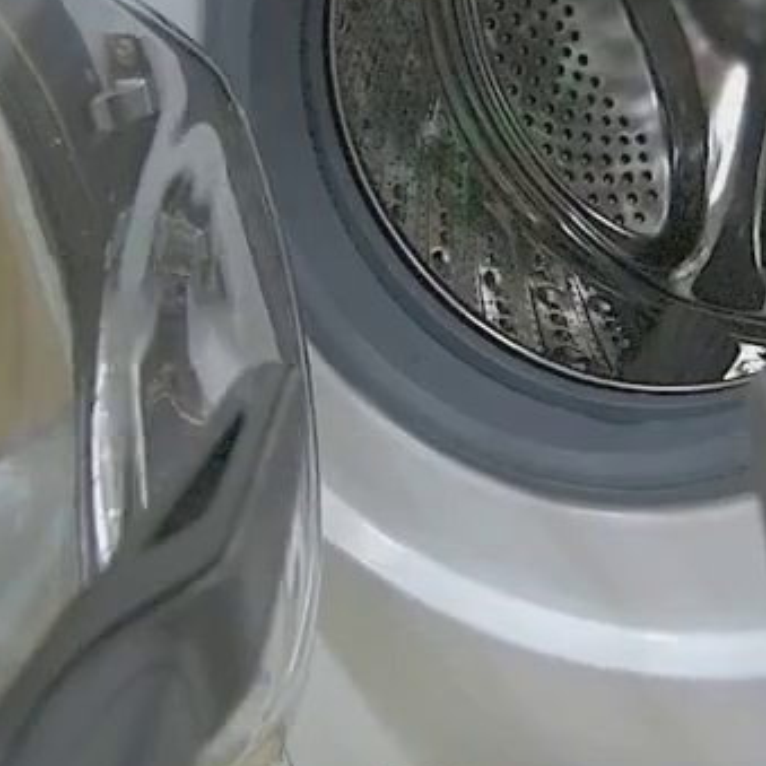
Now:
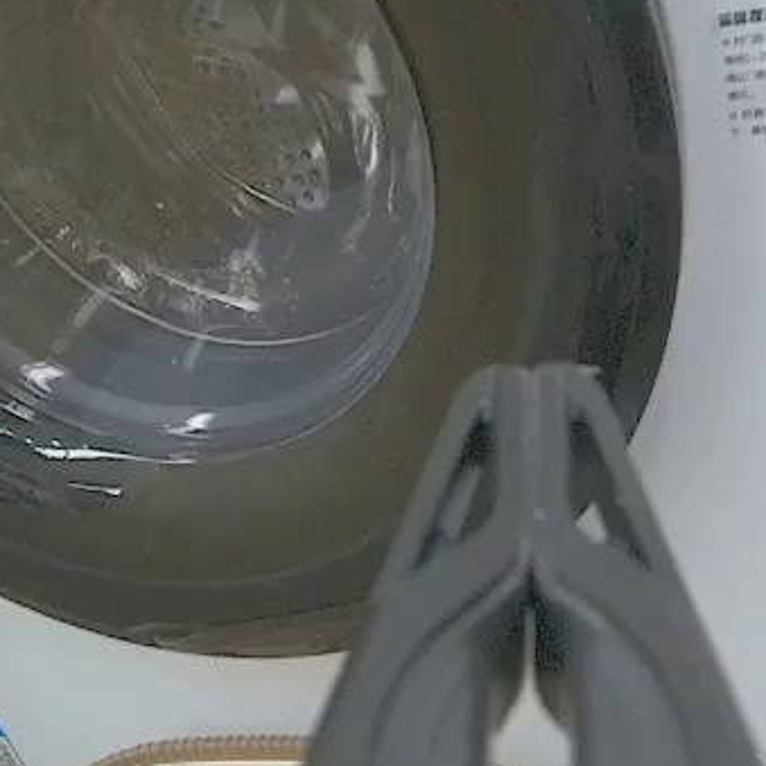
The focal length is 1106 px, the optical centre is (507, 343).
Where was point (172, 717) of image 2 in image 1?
[452, 750]
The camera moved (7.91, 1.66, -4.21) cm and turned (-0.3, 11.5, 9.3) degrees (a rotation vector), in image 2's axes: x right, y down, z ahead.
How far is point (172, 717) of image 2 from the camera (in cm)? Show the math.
Same point in image 1: (452, 750)
Lens distortion: small
Corrected for the turn = (452, 750) rotated by (0.3, -11.5, -9.3) degrees = (294, 775)
Disparity in x = 294 - 172 = 122 px
Pixels from centre = 294 - 507 = -213 px
Depth = (focal length · move right - pixels from centre · move ahead) / disparity = (1106 · 7.91 - (-213) · (-4.21)) / 122 = (8748.46 - 896.73) / 122 = 7851.73 / 122 = 64.4 cm
